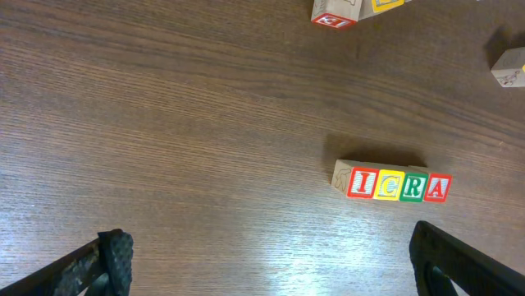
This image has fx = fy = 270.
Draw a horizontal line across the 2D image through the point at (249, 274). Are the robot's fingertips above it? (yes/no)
yes
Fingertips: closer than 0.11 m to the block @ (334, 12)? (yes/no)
no
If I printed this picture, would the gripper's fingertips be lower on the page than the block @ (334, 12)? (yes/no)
yes
